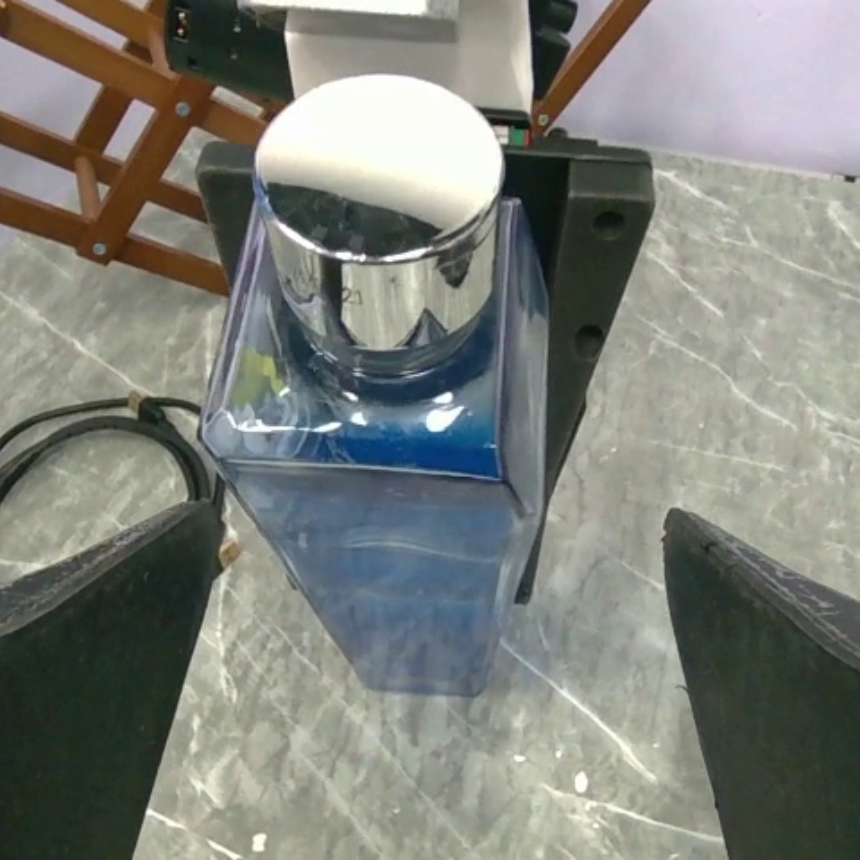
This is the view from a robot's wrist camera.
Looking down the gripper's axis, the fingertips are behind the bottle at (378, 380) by 0.4 in.
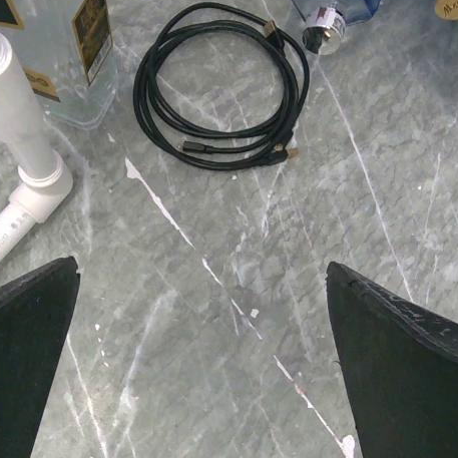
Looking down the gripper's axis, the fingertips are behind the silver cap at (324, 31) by 10.5 in.
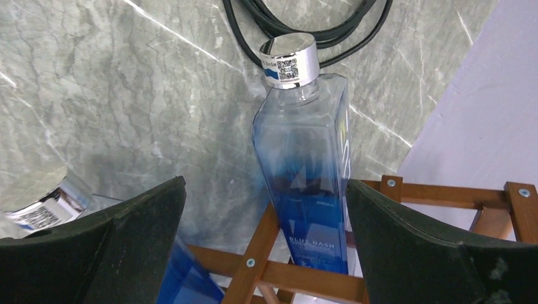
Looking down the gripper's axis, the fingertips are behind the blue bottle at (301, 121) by 1.5 in.
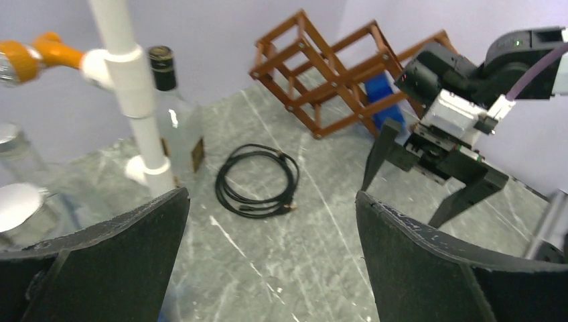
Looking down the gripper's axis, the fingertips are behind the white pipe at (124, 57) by 5.8 in.
